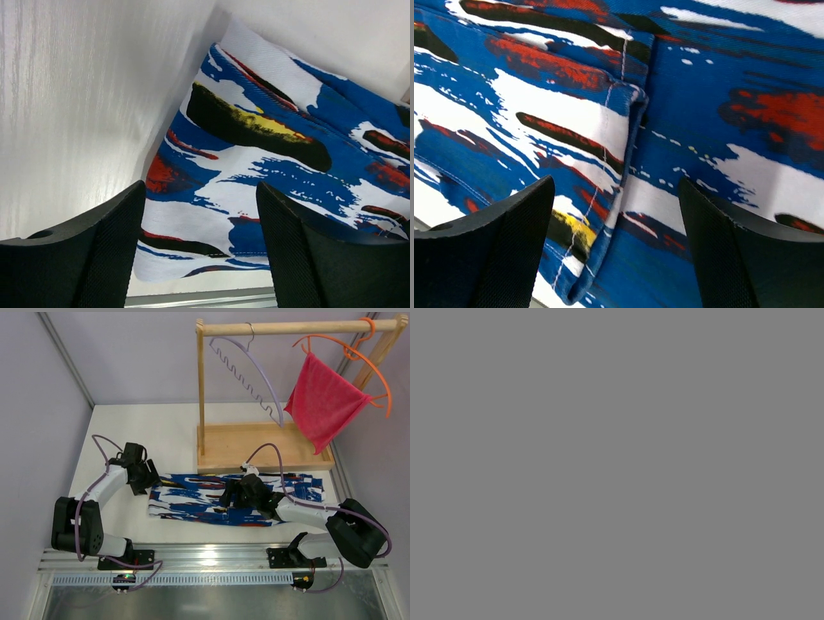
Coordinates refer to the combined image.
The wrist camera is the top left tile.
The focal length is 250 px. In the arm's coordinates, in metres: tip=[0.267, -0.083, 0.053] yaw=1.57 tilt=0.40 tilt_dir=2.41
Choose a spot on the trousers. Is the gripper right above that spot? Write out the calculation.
Trousers: pixel (269, 147)
Going straight down, the gripper lands at: (188, 159)
Error right in the image ≈ 0.061 m
Error up in the image ≈ 0.000 m
Image right, in the arm's axes = (cos(yaw), sin(yaw)) = (cos(1.57), sin(1.57)) = (0.001, 1.000)
Image up, in the arm's axes = (-sin(yaw), cos(yaw)) = (-1.000, 0.001)
Move = error right × image right + error up × image up = 0.061 × (0.001, 1.000) + 0.000 × (-1.000, 0.001) = (0.000, 0.061) m
Target = tip + move = (0.267, -0.083) + (0.000, 0.061) = (0.267, -0.022) m
Distance to move = √(0.000² + 0.061²) = 0.061 m
Lined up (within 0.02 m)? 0.061 ≥ 0.02, so no
